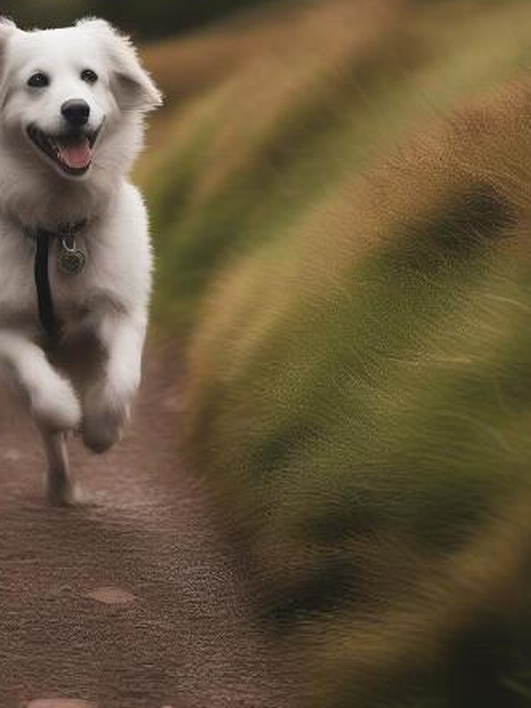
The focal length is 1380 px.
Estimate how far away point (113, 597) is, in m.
4.46
